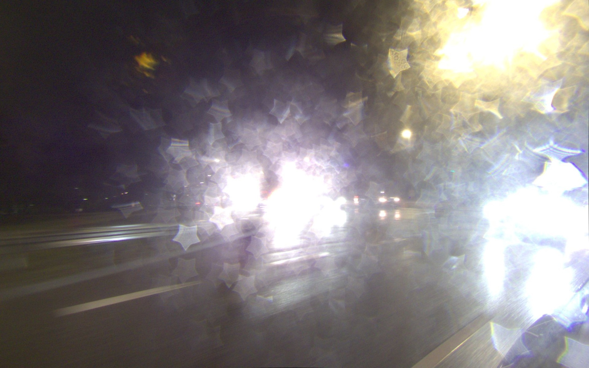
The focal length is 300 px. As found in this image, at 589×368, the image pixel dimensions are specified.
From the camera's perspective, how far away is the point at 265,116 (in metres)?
16.7

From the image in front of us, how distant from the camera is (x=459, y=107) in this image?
57024 mm

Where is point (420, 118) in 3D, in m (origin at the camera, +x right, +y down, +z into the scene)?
(18.40, -8.40, 43.12)

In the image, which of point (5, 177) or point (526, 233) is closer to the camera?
point (526, 233)

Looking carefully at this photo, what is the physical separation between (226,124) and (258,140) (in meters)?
1.97

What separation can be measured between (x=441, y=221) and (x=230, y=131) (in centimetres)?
1104

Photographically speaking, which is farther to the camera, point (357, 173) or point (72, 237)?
point (357, 173)

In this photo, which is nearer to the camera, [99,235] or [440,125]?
[99,235]

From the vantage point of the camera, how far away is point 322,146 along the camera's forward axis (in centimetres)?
5585

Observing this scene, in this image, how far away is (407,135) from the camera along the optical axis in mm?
43662

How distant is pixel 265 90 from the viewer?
2117 mm

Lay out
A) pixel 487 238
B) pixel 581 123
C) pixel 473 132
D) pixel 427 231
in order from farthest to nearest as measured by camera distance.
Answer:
1. pixel 581 123
2. pixel 473 132
3. pixel 427 231
4. pixel 487 238

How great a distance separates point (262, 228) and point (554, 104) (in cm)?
5668

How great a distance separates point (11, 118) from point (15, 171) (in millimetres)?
17864

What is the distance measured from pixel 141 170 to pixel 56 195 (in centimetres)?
1739

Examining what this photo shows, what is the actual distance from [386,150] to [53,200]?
55.3m

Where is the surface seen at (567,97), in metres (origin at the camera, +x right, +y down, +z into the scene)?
(41.16, -11.83, 45.34)

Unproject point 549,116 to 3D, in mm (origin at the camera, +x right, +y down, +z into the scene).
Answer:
(33729, -8043, 39666)

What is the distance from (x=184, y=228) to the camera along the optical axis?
7.92 metres

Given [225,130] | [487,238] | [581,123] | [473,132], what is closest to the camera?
[487,238]

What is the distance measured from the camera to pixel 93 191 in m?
54.4

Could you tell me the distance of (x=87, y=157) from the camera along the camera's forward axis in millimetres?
54285

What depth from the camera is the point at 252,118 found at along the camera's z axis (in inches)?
658
